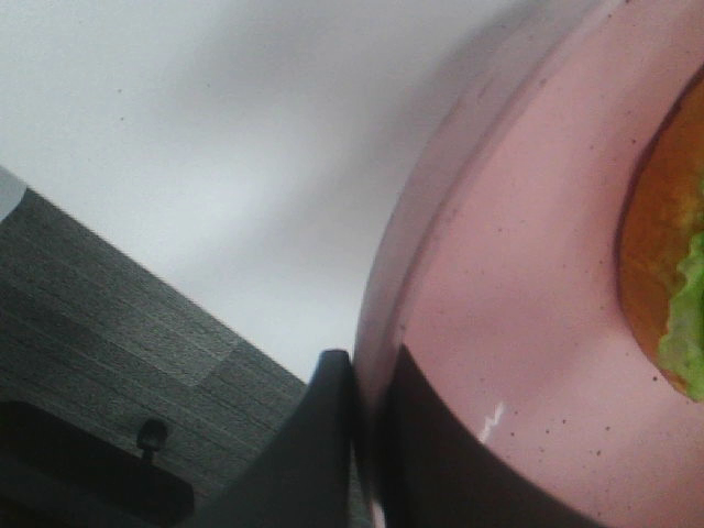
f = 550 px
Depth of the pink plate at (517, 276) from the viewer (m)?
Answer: 0.135 metres
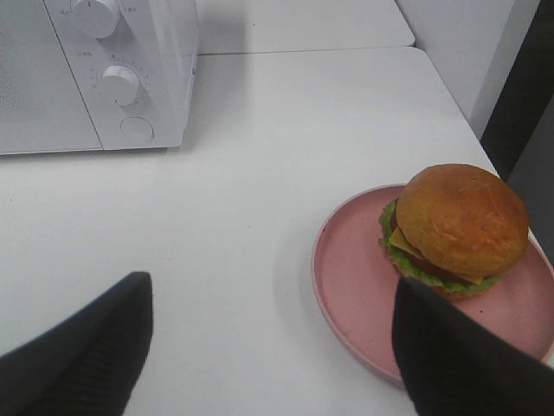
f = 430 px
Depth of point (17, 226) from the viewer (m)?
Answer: 0.457 metres
